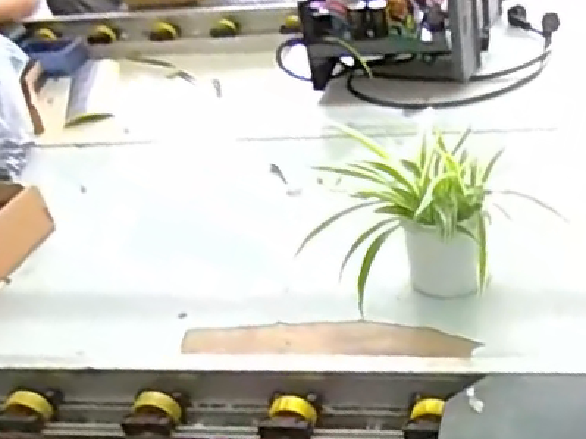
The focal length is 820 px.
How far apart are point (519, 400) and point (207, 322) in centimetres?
37.6

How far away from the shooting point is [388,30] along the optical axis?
1369 millimetres

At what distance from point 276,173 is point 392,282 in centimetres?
34.1

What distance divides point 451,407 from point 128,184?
70.6cm

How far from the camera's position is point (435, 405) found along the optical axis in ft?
2.584

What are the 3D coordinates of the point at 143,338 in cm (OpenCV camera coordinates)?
(-16.1, 13.3, 94.4)

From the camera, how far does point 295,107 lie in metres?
1.518

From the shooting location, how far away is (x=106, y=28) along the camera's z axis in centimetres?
197.1

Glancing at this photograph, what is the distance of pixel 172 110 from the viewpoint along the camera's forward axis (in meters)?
1.674

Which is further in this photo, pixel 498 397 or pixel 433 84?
pixel 433 84

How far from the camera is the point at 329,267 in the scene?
0.887 metres

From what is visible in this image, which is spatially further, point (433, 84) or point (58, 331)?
point (433, 84)

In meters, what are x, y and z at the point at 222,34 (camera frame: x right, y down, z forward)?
(-0.145, -0.404, 1.889)

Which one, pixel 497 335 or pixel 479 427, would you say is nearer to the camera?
pixel 479 427

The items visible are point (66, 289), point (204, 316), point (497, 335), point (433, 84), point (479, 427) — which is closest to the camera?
point (479, 427)

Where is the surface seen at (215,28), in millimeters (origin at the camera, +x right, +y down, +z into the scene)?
(-160, -415, 1883)

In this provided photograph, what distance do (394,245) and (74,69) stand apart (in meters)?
1.218

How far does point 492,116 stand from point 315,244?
496 millimetres

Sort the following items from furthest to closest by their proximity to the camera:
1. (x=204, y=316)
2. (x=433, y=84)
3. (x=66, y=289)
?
(x=433, y=84)
(x=66, y=289)
(x=204, y=316)

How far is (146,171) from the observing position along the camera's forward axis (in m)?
1.309

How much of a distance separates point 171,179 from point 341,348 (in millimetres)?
508

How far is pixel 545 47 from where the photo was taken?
55.28 inches

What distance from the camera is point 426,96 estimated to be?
1.359 metres
